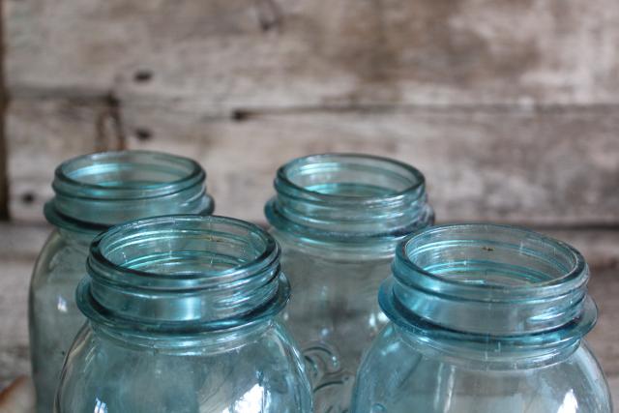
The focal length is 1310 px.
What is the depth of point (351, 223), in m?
0.525
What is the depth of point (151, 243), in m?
0.476
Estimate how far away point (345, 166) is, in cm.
59.0
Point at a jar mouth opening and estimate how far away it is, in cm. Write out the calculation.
Pixel: (182, 251)
Edges: (91, 255), (277, 248)
Size in pixels = sqrt((277 - 91)**2 + (255 - 248)**2) = 186 px
Real size ~ 6.7 cm
Depth = focal length * real size / size in pixels = 1310 * 6.7 / 186 = 47.2 cm
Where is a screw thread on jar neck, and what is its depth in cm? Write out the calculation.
Pixel: (489, 287)
Edges: (385, 281), (592, 301)
Size in pixels = sqrt((592 - 385)**2 + (301 - 281)**2) = 208 px
Real size ~ 7.1 cm
Depth = focal length * real size / size in pixels = 1310 * 7.1 / 208 = 44.7 cm
